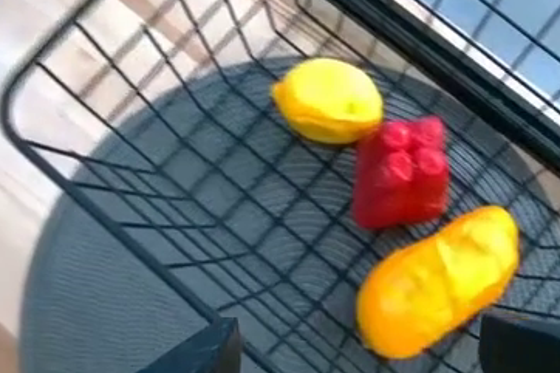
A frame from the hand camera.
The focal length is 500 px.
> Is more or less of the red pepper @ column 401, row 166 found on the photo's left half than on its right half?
less
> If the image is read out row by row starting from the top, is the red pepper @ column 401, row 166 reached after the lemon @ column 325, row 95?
yes
